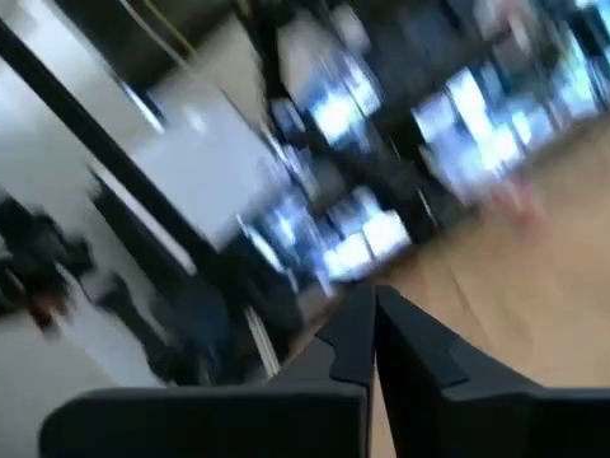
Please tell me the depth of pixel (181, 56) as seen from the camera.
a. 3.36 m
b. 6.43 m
a
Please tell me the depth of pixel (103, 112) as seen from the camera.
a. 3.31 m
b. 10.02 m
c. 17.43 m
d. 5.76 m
a
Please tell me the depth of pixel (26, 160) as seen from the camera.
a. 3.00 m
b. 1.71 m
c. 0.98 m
a
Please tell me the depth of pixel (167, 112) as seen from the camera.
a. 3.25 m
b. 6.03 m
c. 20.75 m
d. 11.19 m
a
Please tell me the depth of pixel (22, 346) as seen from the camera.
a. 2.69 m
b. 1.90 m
a
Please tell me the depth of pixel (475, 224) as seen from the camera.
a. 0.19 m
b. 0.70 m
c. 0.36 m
b
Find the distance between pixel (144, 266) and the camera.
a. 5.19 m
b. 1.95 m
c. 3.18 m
c
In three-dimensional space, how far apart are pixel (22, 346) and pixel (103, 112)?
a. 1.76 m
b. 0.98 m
a
